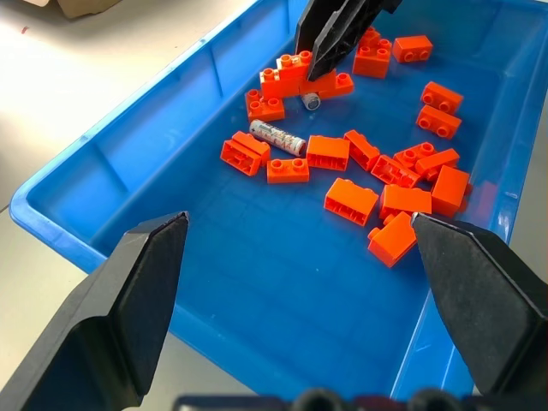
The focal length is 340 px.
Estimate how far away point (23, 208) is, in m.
0.169
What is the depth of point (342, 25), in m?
0.231
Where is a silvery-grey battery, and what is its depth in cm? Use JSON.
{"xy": [289, 143], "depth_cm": 24.6}
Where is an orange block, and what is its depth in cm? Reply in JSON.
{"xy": [348, 200], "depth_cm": 21.3}
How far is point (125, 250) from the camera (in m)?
0.073
